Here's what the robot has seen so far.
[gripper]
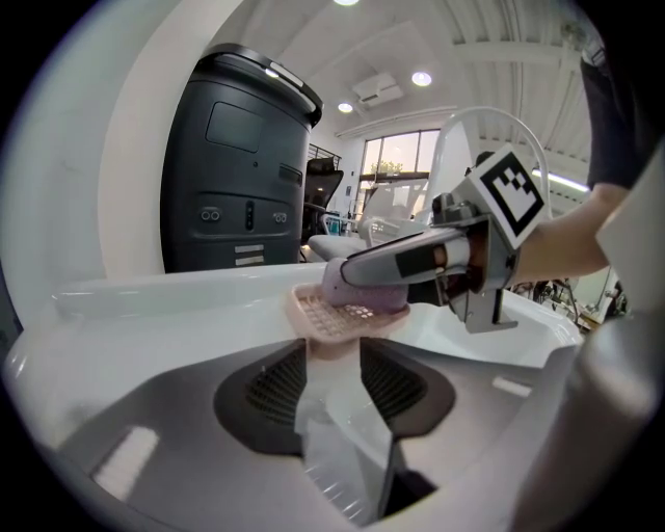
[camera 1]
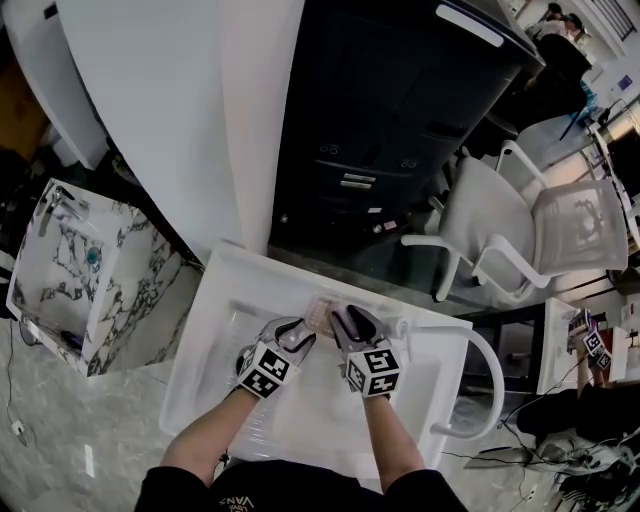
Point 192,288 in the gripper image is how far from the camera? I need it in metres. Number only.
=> 0.10
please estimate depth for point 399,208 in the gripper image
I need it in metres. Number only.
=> 0.83
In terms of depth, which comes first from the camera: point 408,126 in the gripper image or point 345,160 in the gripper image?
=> point 408,126 in the gripper image
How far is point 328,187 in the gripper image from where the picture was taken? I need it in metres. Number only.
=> 1.28
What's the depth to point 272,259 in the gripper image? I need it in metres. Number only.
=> 0.55
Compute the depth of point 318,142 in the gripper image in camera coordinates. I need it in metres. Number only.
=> 5.23
